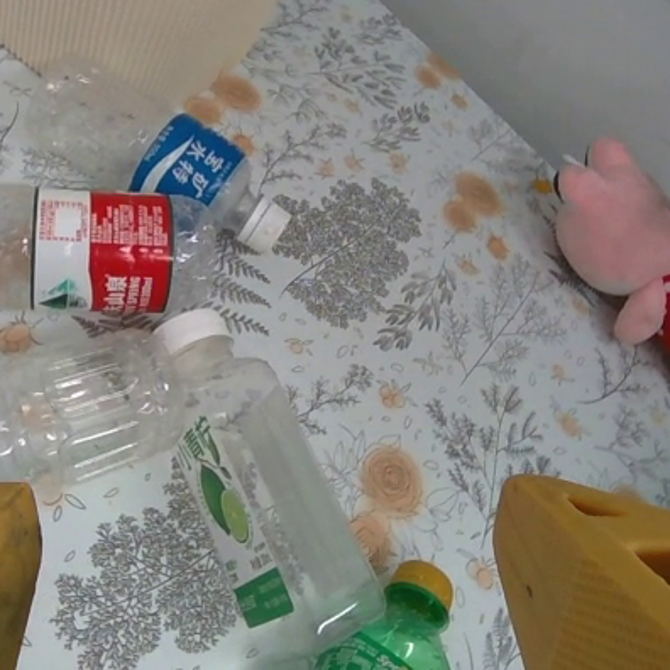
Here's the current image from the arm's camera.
- Suppose the image is mirrored across its vertical midline. Is the blue-labelled bottle at (122, 141) then left or right of centre?
- right
- If someone pokes the right side of the green bottle at (401, 640) from the camera's perspective, does it slide closer or farther with respect to the blue-labelled bottle at (122, 141)?
- closer
- As the wrist camera sees it, which direction, left or right, brings the gripper toward contact with the green bottle at (401, 640)?
- right
